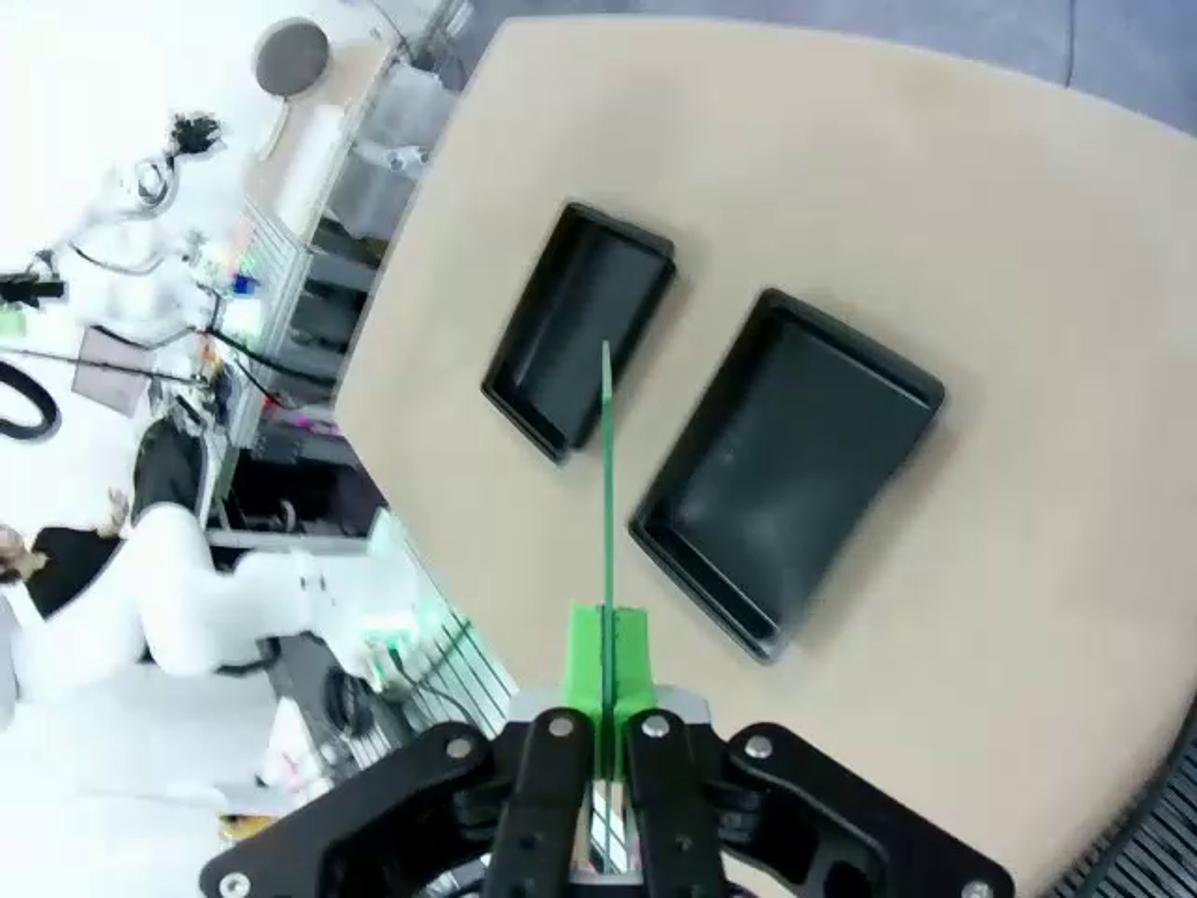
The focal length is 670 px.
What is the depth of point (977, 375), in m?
0.332
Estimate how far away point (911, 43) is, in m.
1.199
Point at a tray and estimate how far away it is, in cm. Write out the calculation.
Position in the image: (812, 412)
Edges: (695, 599), (860, 335)
Size in the image = √((860 - 695)² + (599 - 335)²) = 311 px
Physical size ≈ 18.9 cm
Distance = focal length · physical size / size in the image = 670 · 18.9 / 311 = 40.7 cm
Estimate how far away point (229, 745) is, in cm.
243.3
